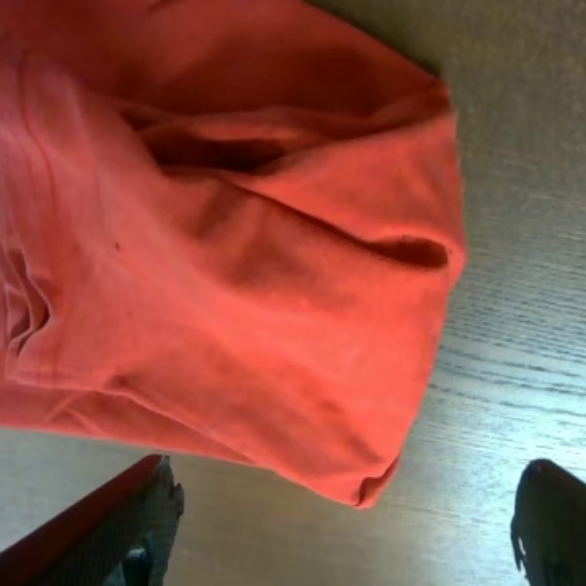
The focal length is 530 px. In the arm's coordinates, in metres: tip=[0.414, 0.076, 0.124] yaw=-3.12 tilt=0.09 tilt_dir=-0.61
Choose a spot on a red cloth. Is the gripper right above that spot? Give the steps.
Red cloth: pixel (148, 267)
Spot straight below the gripper: (367, 298)
Offset right in the image ≈ -0.076 m
Offset up in the image ≈ 0.008 m
Image right, in the arm's axes = (cos(yaw), sin(yaw)) = (cos(-3.12), sin(-3.12)) = (-1.000, -0.022)
Image up, in the arm's axes = (-sin(yaw), cos(yaw)) = (0.022, -1.000)
Move = offset right × image right + offset up × image up = -0.076 × (-1.000, -0.022) + 0.008 × (0.022, -1.000) = (0.076, -0.006) m
New position = tip + move = (0.414, 0.076) + (0.076, -0.006) = (0.490, 0.070) m
Length of the move = √(0.076² + (-0.006)²) = 0.076 m
Lined up (within 0.02 m)? 0.076 ≥ 0.02, so no
